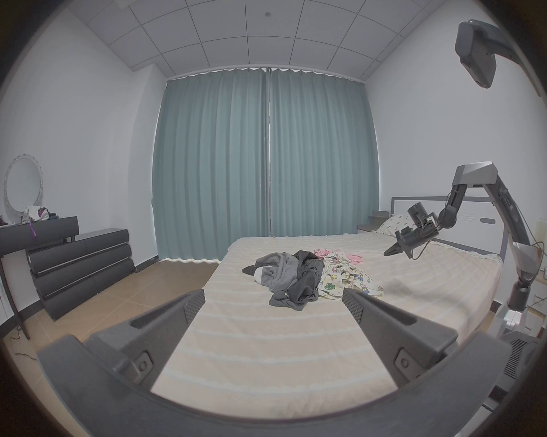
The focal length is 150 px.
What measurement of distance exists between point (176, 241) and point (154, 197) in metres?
0.704

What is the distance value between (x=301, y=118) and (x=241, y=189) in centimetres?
127.4

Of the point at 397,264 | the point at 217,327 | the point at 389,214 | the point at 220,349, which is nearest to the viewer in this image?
the point at 220,349

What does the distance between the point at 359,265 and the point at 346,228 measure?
4.230 feet

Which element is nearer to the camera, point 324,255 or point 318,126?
point 324,255

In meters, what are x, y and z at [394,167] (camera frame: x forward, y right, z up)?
(1.562, 1.637, 0.682)

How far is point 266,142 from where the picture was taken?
175.7cm

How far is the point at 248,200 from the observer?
5.964 feet

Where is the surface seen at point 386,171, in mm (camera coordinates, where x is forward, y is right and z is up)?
(1728, 1628, 671)

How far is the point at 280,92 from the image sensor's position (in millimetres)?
1688

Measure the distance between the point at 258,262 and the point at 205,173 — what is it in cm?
151.7

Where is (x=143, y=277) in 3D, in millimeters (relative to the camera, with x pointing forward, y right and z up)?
(1322, -1517, -699)

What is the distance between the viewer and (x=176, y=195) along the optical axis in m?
1.766

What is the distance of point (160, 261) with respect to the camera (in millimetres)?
1840

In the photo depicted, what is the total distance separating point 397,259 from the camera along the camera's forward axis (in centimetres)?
75.2

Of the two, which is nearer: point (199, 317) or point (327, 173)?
point (199, 317)

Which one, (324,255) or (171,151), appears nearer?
(324,255)

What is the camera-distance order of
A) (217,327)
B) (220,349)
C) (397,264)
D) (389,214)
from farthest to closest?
(389,214)
(397,264)
(217,327)
(220,349)

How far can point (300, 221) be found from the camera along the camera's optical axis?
6.161 feet

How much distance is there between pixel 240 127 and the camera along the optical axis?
1716mm

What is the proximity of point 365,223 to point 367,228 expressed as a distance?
20.0 cm

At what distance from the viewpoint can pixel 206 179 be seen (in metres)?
1.773

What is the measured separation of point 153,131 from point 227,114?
44.27 inches
